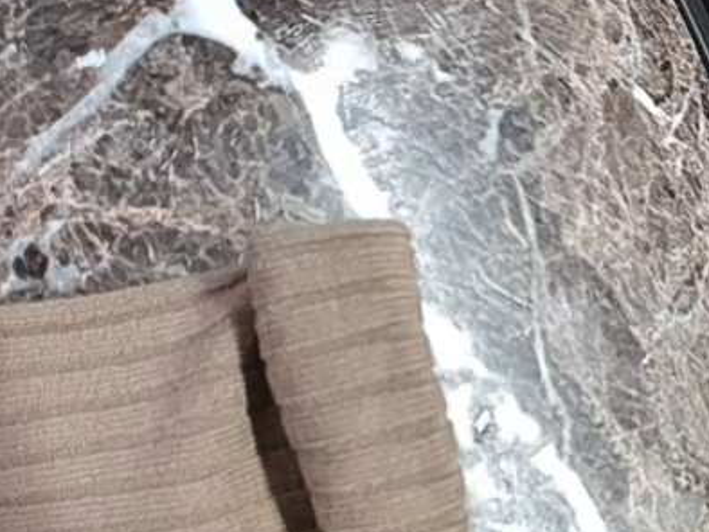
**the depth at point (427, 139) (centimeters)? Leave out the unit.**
10.9

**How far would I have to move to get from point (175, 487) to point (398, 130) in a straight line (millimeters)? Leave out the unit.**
70

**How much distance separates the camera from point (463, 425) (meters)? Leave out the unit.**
0.103

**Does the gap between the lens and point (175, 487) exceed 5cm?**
Yes.

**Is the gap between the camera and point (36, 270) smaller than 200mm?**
Yes.

